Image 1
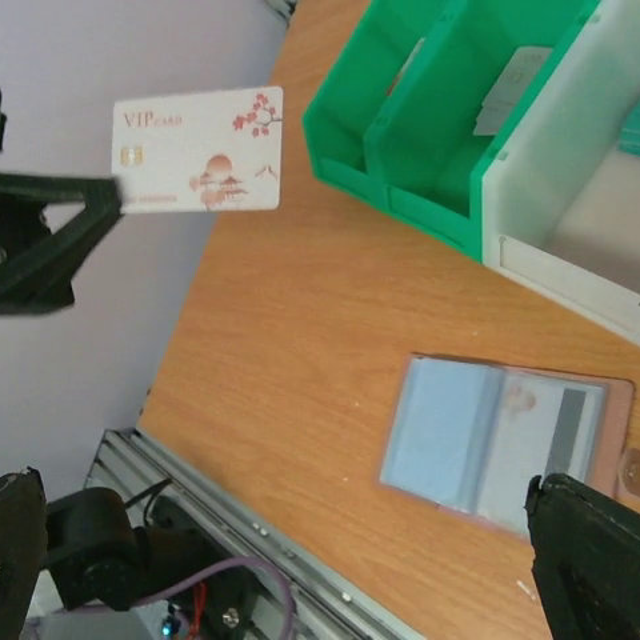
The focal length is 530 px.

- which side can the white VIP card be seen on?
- Left.
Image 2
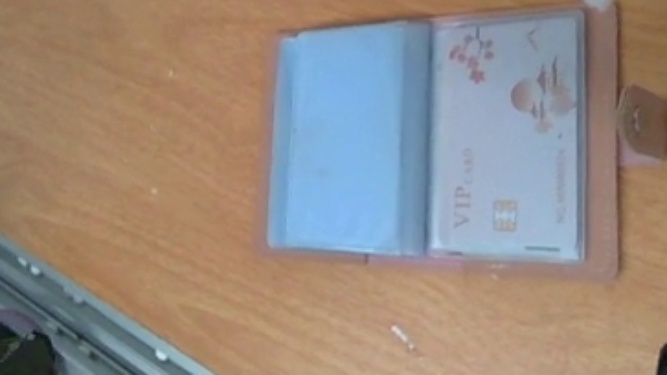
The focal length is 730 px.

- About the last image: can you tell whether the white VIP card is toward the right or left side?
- Right.
